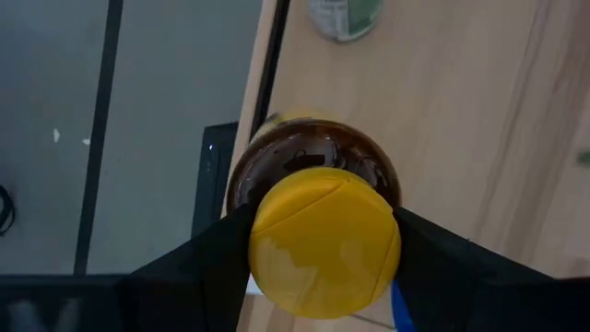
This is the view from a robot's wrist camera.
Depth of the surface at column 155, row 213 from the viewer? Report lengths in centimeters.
125.7

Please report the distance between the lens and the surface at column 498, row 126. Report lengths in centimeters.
23.6

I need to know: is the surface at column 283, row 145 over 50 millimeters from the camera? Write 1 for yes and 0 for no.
1

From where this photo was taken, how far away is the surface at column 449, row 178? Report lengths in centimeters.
24.5

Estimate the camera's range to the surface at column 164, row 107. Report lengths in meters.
1.218

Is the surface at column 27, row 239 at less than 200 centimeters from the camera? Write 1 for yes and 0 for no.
1

